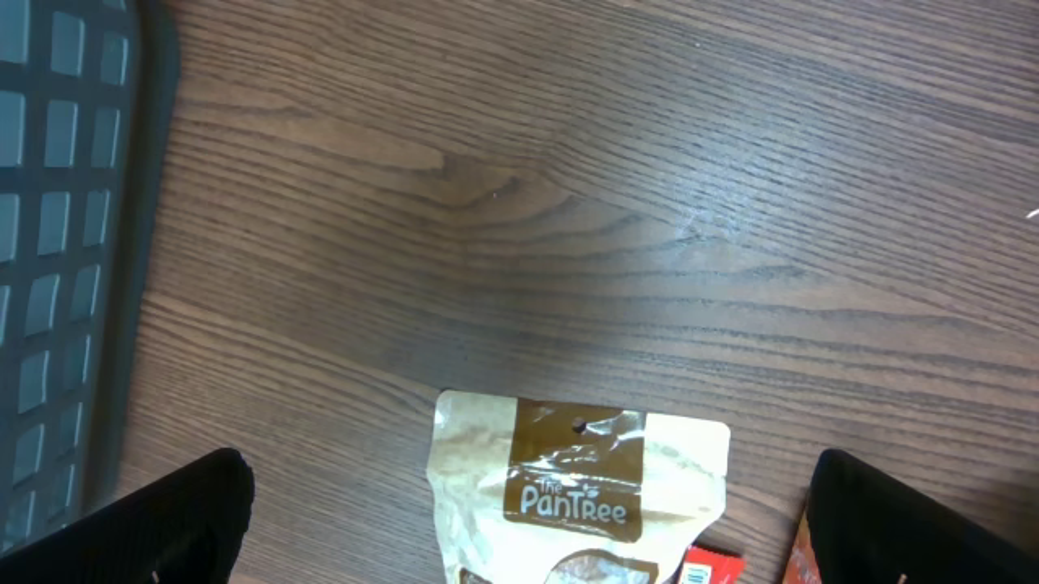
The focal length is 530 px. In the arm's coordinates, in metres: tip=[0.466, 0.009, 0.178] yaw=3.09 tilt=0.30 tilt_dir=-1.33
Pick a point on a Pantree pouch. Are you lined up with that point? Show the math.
Pantree pouch: at (578, 487)
Going straight down, the gripper lands at: (551, 300)
Offset right in the image ≈ 0.017 m
Offset up in the image ≈ -0.093 m
Image right, in the arm's axes = (cos(yaw), sin(yaw)) = (cos(3.09), sin(3.09)) = (-0.999, 0.052)
Image up, in the arm's axes = (-sin(yaw), cos(yaw)) = (-0.052, -0.999)
Move = offset right · image right + offset up · image up = 0.017 · (-0.999, 0.052) + (-0.093) · (-0.052, -0.999) = (-0.012, 0.094) m
New position = tip + move = (0.466, 0.009) + (-0.012, 0.094) = (0.454, 0.103) m
Distance to move = √((-0.012)² + 0.094²) = 0.095 m
Lined up (within 0.02 m)? 0.095 ≥ 0.02, so no
